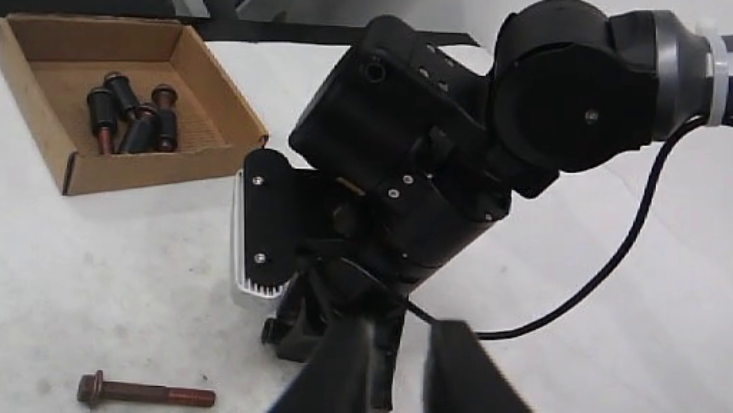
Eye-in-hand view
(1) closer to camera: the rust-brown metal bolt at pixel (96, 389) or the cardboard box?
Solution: Pretty sure it's the rust-brown metal bolt.
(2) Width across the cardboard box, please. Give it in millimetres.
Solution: Looks like 158 mm.
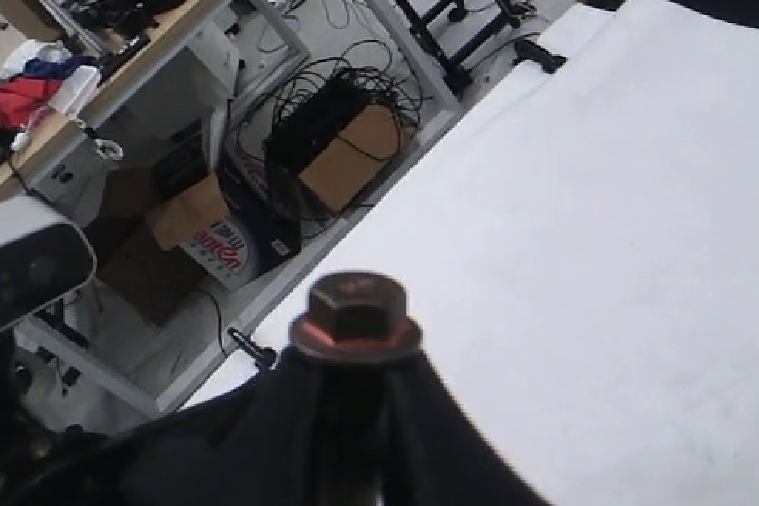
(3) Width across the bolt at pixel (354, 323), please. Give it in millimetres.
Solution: Looks like 18 mm.
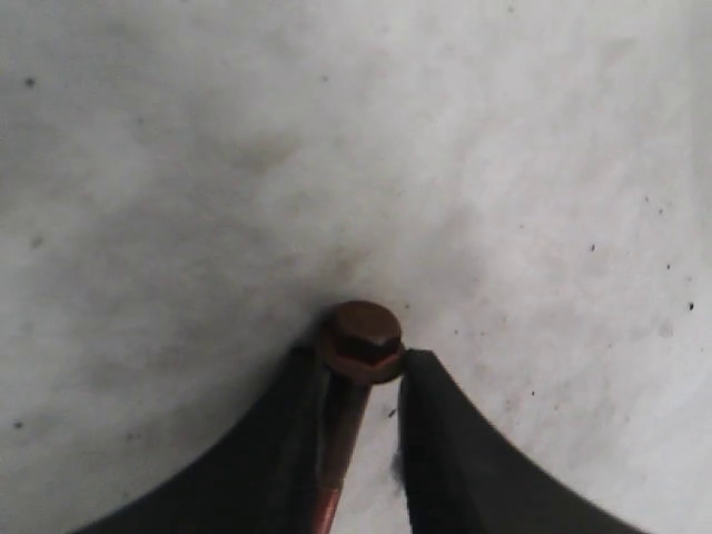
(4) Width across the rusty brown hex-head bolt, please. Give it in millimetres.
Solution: Looks like 17 mm.
